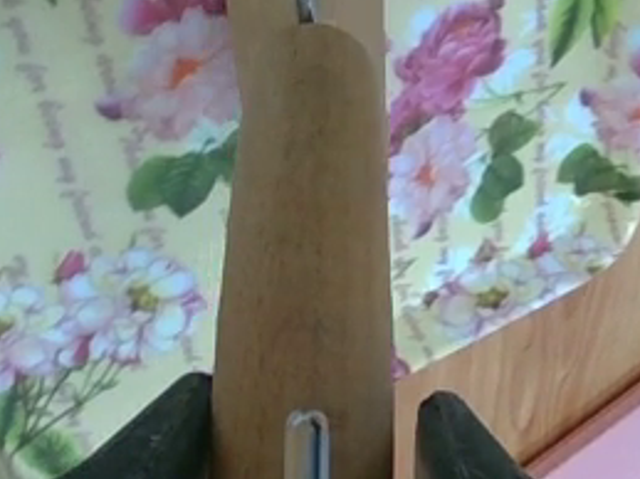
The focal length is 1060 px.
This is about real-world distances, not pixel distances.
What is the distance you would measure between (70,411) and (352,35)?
159mm

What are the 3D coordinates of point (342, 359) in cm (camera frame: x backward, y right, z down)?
(-12.7, 0.3, 1.4)

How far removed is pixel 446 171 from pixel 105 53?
110 millimetres

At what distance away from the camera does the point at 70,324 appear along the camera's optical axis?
27.1cm

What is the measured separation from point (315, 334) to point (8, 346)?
0.157m

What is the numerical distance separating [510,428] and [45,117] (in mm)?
226

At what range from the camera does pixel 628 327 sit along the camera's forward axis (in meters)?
0.398

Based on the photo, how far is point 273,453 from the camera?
121 mm

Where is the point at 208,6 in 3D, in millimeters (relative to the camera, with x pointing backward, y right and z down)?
(-243, -25, -53)

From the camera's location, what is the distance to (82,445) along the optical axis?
0.295 m

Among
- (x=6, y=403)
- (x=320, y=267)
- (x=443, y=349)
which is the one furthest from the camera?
(x=443, y=349)

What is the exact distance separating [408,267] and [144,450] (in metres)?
0.208

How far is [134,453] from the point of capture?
4.55 inches

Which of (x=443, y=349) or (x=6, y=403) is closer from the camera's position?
(x=6, y=403)

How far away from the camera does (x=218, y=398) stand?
129 millimetres

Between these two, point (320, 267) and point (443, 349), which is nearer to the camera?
point (320, 267)

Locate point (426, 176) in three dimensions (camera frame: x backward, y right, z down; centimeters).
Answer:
(-30.2, 3.1, -1.8)

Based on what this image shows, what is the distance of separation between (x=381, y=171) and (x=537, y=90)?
0.550ft

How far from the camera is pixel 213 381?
0.133 metres

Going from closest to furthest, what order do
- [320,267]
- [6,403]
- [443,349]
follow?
1. [320,267]
2. [6,403]
3. [443,349]

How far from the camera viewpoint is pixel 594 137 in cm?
32.5

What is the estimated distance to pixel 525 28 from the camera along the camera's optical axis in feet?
0.964
